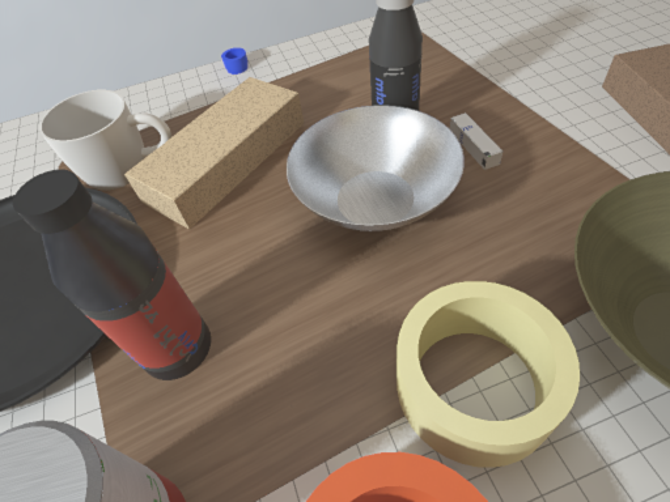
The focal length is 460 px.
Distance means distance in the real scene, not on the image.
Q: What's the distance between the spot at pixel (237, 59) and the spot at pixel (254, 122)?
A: About 6.4 in.
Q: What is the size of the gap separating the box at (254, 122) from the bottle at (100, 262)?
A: About 3.5 in.
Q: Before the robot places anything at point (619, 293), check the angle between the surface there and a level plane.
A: About 47°.
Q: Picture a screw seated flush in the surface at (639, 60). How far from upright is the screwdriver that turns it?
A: About 0°.
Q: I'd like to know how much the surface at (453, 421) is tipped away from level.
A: About 0°.
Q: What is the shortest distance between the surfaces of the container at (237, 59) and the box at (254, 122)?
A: About 3.1 in.
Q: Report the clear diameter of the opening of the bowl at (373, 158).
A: About 5.5 in.
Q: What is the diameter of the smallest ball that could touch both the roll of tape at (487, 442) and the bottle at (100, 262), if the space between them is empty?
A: About 5.4 in.
